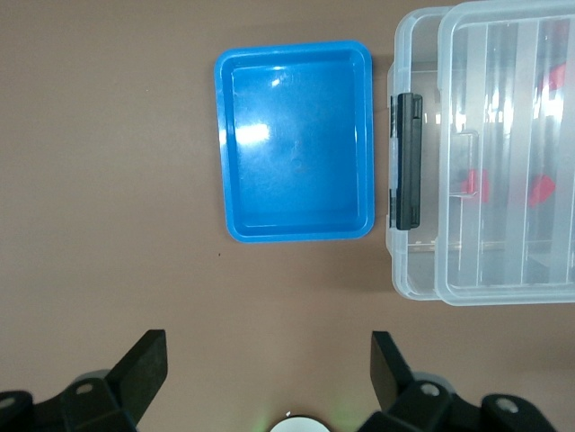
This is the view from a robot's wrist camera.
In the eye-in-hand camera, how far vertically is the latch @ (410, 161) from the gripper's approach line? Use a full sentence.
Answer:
In end-effector coordinates, the vertical delta from the gripper's pointing axis to the latch @ (410, 161) is 11.3 centimeters up.
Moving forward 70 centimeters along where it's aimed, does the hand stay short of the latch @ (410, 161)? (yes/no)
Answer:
no
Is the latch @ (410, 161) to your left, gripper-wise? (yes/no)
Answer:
no
